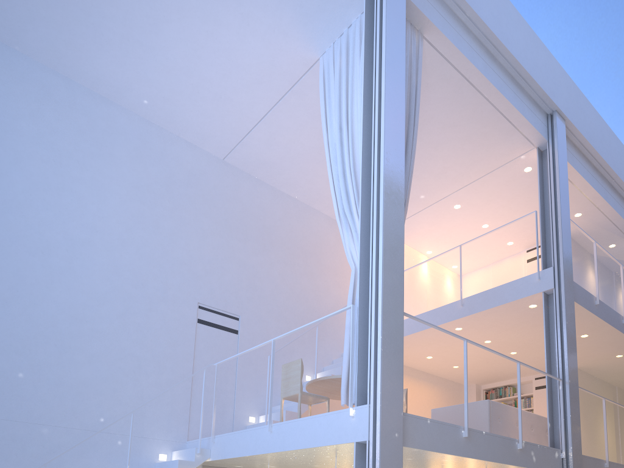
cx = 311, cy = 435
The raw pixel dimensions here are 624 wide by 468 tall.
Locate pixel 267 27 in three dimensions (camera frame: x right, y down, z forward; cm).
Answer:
(-26, -241, 296)

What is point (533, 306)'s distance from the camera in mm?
3892

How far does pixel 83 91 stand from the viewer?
341 centimetres

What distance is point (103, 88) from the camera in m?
3.43

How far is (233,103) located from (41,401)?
2.44 m

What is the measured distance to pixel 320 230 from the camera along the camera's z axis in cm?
471

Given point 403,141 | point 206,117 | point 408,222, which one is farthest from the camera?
point 408,222

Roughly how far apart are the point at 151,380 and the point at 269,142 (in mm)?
2077

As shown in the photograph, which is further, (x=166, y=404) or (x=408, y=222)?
(x=408, y=222)

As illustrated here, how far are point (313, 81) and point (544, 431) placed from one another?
9.92 feet

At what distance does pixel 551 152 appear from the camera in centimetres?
373

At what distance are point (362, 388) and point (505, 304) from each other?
7.04ft

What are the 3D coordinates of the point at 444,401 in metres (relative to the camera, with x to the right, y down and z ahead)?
(1.56, -0.40, 5.90)

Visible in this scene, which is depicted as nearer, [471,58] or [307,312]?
[471,58]

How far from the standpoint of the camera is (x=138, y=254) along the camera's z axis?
3547 millimetres

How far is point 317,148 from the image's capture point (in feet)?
12.9

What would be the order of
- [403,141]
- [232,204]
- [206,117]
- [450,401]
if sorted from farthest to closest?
[450,401] > [232,204] > [206,117] > [403,141]

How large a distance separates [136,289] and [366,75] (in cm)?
196

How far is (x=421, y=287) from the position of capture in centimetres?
535

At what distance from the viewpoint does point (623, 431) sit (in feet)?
19.7

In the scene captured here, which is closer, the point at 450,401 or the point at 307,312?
the point at 307,312

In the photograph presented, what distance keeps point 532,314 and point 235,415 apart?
251 cm

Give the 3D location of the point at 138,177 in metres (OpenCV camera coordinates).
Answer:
(-1.25, -1.86, 3.61)
